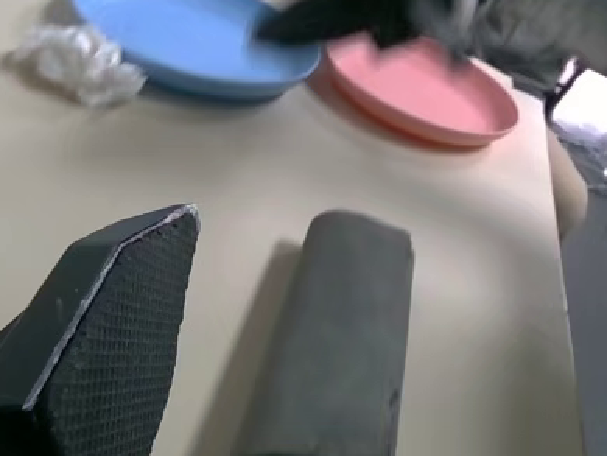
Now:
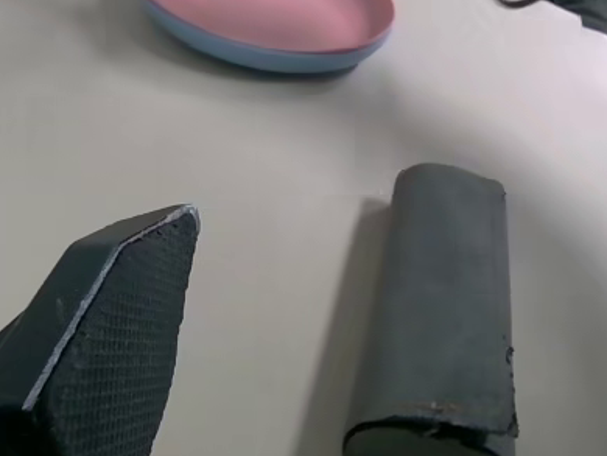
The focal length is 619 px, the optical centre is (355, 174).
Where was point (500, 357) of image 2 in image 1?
[383, 401]
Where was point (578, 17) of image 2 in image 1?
[509, 78]
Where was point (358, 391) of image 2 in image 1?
[245, 427]
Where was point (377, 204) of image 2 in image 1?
[289, 246]
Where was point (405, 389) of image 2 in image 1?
[288, 428]
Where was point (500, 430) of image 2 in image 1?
out of view
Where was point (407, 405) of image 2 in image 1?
[287, 443]
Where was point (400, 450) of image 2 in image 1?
out of view
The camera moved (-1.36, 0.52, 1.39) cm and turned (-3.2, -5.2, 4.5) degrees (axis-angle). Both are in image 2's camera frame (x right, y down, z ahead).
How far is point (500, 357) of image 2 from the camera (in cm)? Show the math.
Match in image 1: (383, 401)
Lens distortion: small
With the camera's turn undone = (383, 401) rotated by (3.2, 5.2, -4.5) degrees = (455, 359)
Parallax in x = 455 - 500 = -45 px
Pixels from centre = 455 - 355 = 100 px
Depth = (focal length · move right - pixels from centre · move ahead) / parallax = (619 · (-1.36) - 100 · 1.39) / (-45) = (-841.84 - 139) / (-45) = -980.84 / (-45) = 21.8 cm
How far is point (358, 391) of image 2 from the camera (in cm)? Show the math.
Match in image 1: (245, 427)
Lens distortion: small
With the camera's turn undone = (245, 427) rotated by (3.2, 5.2, -4.5) degrees = (322, 391)
Parallax in x = 322 - 358 = -36 px
Pixels from centre = 322 - 355 = -33 px
Depth = (focal length · move right - pixels from centre · move ahead) / parallax = (619 · (-1.36) - (-33) · 1.39) / (-36) = (-841.84 - (-45.87)) / (-36) = -795.97 / (-36) = 22.1 cm
